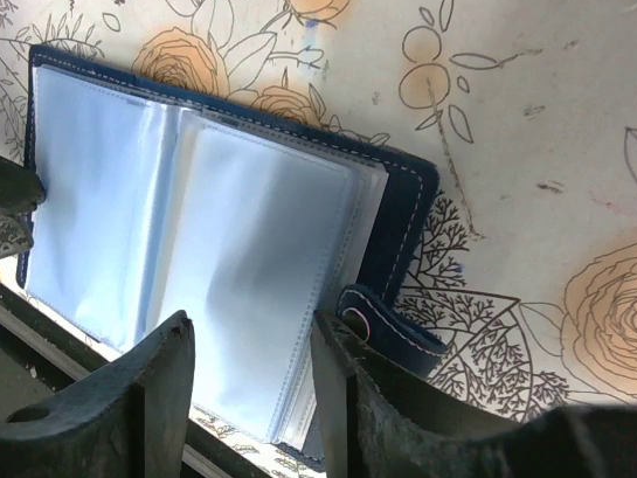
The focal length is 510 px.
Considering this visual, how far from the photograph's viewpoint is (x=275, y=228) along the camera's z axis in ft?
0.48

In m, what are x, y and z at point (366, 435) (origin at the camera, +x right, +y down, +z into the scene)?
(0.007, 0.030, 0.077)

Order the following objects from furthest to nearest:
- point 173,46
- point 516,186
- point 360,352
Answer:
point 173,46, point 516,186, point 360,352

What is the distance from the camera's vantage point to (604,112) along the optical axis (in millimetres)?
121

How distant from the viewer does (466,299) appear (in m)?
0.14

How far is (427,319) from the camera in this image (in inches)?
5.71

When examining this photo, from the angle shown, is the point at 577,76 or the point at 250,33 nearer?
the point at 577,76

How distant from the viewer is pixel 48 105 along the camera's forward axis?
0.575 ft

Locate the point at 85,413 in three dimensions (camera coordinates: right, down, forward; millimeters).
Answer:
(-35, 26, 71)

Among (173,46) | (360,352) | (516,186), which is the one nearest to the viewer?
(360,352)

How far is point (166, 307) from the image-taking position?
16.7cm

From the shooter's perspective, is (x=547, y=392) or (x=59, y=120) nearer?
(x=547, y=392)

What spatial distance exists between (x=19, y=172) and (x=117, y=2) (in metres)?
0.07

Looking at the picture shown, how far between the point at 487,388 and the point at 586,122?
0.234 ft

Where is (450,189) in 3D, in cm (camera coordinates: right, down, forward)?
(3.3, -1.3, 13.6)

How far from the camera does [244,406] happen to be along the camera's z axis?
0.523 ft

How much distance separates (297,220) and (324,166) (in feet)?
0.06

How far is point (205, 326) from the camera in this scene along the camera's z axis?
0.530 feet

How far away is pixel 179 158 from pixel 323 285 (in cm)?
6.0

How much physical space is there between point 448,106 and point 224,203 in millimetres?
67

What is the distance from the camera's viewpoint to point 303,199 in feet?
0.47

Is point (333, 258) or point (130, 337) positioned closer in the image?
point (333, 258)

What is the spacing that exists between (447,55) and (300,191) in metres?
0.05
